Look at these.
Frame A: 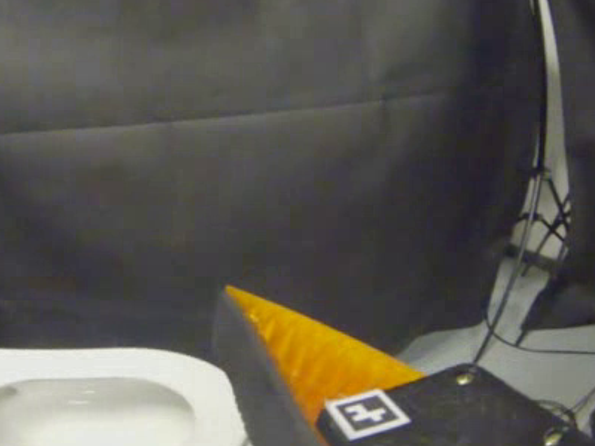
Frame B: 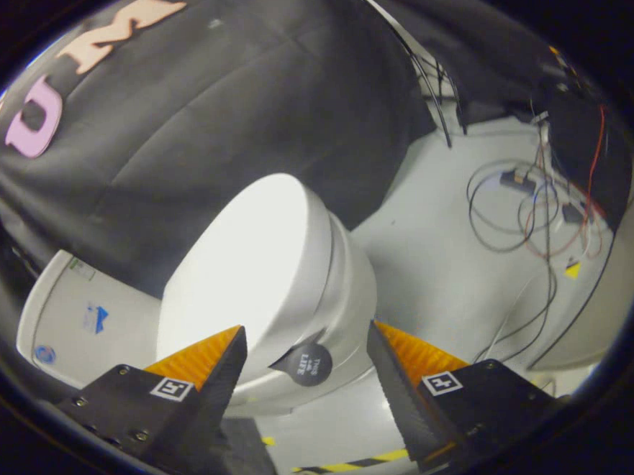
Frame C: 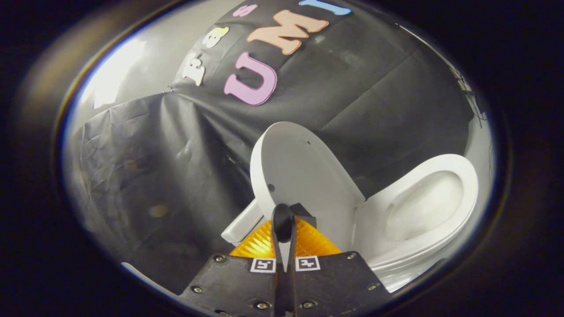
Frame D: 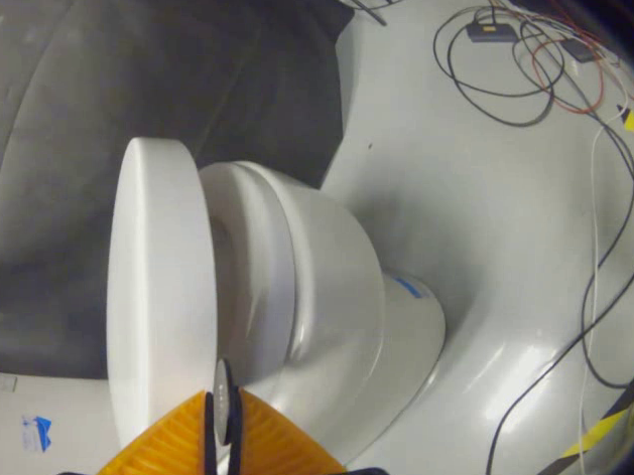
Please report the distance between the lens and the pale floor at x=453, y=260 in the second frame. That's 42.6 centimeters.
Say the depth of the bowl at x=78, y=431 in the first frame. I'd say 48.2 centimeters.
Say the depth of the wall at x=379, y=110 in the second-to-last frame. 47.1 centimeters.
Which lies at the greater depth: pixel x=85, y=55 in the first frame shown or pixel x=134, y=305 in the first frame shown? Pixel x=134, y=305 in the first frame shown is farther.
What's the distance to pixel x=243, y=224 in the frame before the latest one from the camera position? Estimated at 31.0 centimeters.
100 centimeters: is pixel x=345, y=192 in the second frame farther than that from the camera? no
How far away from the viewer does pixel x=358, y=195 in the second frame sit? I'd estimate 72.2 centimeters.
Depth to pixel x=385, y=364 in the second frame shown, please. 10.5 centimeters.
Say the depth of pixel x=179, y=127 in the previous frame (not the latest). It's roughly 71.9 centimeters from the lens.
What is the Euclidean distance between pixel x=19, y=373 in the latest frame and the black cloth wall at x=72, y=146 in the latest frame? Around 70.1 centimeters, point to point.
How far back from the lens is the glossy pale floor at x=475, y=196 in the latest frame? It's about 38.5 centimeters away.
